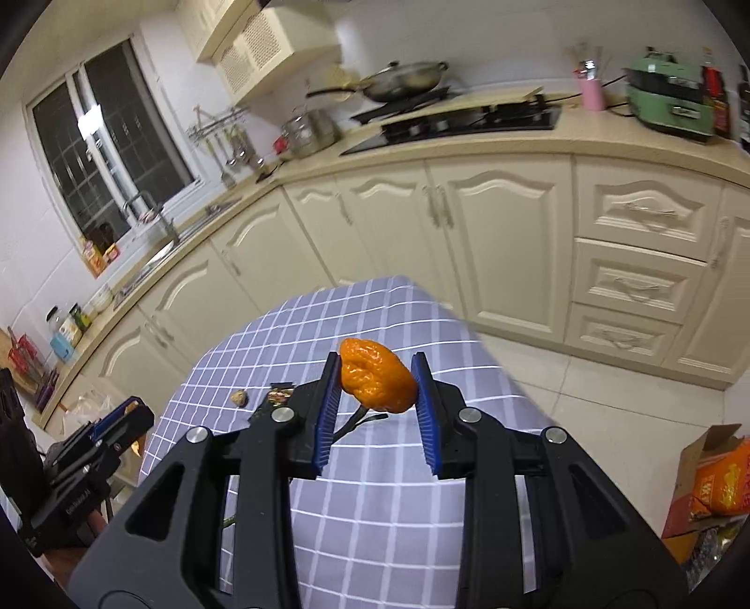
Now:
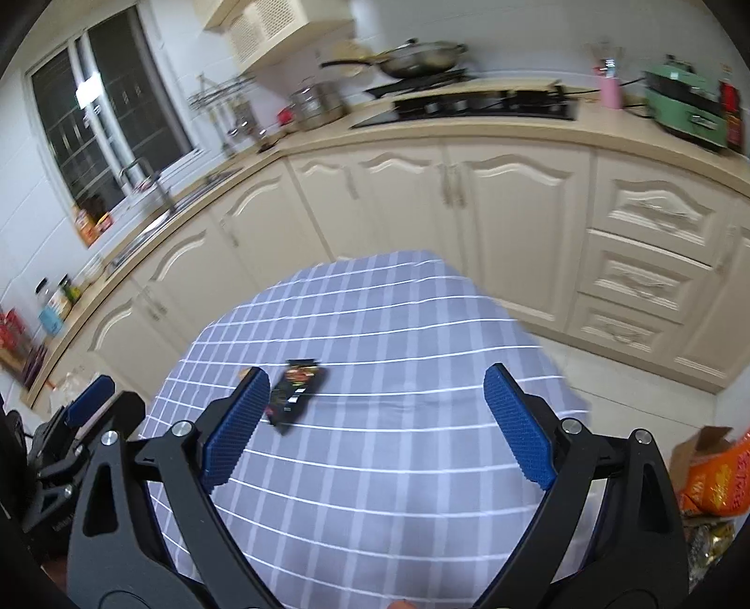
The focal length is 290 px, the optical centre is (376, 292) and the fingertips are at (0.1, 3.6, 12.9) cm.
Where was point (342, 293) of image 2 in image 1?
[321, 321]
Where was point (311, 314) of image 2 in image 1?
[293, 341]
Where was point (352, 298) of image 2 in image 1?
[330, 325]
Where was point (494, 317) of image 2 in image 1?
[456, 339]
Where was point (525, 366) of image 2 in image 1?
[479, 386]
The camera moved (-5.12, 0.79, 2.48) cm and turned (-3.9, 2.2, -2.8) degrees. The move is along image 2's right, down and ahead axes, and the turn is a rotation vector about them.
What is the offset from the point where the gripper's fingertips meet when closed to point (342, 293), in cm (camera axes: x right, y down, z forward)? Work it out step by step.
Match in image 1: (321, 321)
Lens distortion: small
With the camera's turn undone = (321, 321) rotated by (3.9, -2.2, 2.8) degrees = (309, 298)
Disparity in x = 309 − 342 = -33 px
Pixels from centre = 309 − 376 = -67 px
Depth = (focal length × move right − pixels from centre × move ahead) / disparity = (290 × (-5.12) − (-67) × 2.48) / (-33) = (-1484.8 − (-166.16)) / (-33) = -1318.64 / (-33) = 40.0 cm
Right of the camera = (x − centre x) × depth / focal length = (342 − 376) × 40.0 / 290 = -4.7 cm
Down from the camera = (y − centre y) × depth / focal length = (293 − 292) × 40.0 / 290 = 0.1 cm
Offset = (right, down, depth) − fingertips = (-4.7, 0.1, 40.0) − (0.1, 3.6, 12.9) = (-4.8, -3.5, 27.1) cm
Would the fingertips close on that exact spot? no
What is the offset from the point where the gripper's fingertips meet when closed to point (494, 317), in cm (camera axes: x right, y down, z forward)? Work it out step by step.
Match in image 1: (456, 339)
Lens distortion: too large to triangulate
Depth by eye ≈ 28.9 cm
Right of the camera ≈ 12.5 cm
Down from the camera ≈ 2.7 cm
Offset = (right, down, depth) − fingertips = (12.5, 2.7, 28.9) − (0.1, 3.6, 12.9) = (12.4, -0.9, 16.0) cm
Would the fingertips close on that exact spot? no
